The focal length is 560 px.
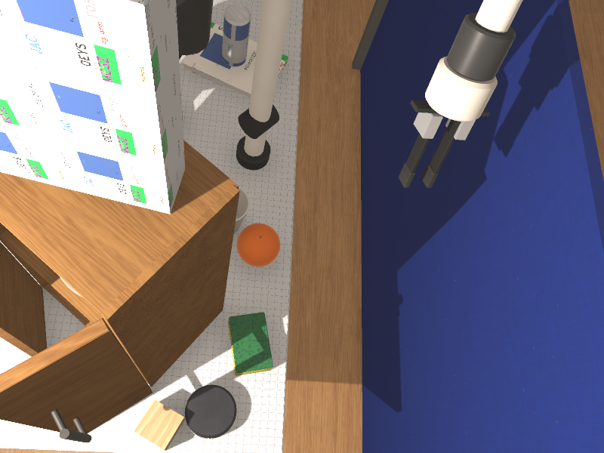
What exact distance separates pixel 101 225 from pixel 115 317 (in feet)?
0.29

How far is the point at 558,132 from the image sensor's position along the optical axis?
2.721 feet

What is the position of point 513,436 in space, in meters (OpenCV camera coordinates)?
(0.326, 0.323, 0.869)

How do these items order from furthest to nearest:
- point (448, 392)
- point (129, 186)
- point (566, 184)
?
point (448, 392), point (566, 184), point (129, 186)

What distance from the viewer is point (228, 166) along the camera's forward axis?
1148mm

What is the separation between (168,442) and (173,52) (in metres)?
0.68

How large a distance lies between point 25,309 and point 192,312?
26.7 cm

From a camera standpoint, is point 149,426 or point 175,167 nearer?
point 175,167

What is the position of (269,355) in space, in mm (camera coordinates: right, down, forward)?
(-57, 223, 980)

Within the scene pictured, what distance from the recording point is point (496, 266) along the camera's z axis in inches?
38.42

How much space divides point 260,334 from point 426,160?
644 millimetres

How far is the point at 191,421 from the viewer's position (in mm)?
920

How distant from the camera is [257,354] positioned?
0.98 metres

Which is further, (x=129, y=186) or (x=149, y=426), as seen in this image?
(x=149, y=426)

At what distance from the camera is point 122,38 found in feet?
1.08

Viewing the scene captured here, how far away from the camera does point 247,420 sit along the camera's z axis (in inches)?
38.12

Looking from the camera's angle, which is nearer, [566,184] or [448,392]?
[566,184]

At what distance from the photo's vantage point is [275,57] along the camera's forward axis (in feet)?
2.80

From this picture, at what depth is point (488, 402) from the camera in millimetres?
959

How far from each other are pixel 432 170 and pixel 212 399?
1.692 ft

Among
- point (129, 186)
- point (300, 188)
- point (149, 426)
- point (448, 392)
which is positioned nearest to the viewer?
point (129, 186)

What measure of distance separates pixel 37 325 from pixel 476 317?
757 millimetres

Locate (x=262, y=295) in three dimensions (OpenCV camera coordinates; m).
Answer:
(-0.074, 0.129, 1.057)
